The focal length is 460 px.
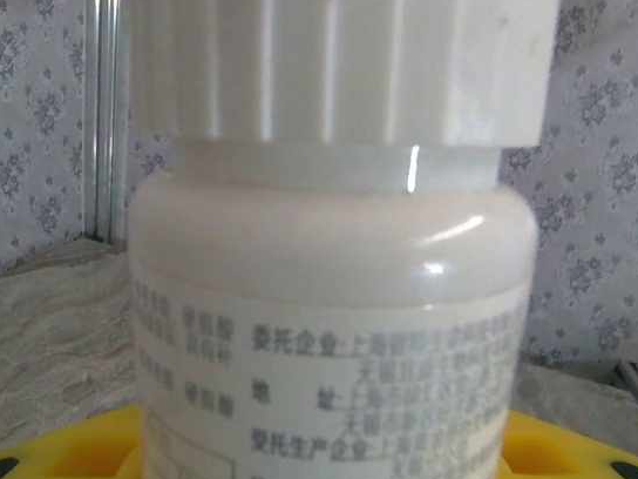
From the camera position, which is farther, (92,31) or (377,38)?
(92,31)

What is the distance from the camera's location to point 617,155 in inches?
20.54

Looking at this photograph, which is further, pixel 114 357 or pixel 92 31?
pixel 92 31

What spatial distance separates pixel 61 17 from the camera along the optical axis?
1.731 ft

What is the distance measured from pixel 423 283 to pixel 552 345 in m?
0.648

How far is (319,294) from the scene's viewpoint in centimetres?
4.4

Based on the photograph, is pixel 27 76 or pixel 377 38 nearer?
pixel 377 38

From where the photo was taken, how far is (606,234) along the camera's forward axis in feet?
1.804

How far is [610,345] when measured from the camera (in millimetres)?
590

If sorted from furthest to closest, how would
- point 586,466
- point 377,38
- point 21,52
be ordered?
point 21,52 > point 586,466 > point 377,38

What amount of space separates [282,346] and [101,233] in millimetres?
704

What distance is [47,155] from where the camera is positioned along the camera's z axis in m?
0.557

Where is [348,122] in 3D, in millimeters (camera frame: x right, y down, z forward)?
(3, -11, 45)

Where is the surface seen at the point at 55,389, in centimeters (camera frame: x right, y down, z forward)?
(-21.1, 12.0, 35.9)

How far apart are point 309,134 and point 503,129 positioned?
0.070 ft

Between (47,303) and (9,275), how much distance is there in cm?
8.2

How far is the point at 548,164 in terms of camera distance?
0.540 m

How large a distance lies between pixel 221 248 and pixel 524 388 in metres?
0.526

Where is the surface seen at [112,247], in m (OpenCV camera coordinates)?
(-0.278, 0.010, 0.608)

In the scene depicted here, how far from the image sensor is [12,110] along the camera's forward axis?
1.608 feet

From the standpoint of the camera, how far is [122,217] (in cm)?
67.6

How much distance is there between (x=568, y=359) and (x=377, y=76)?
67.0cm

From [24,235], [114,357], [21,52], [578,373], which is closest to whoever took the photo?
[114,357]
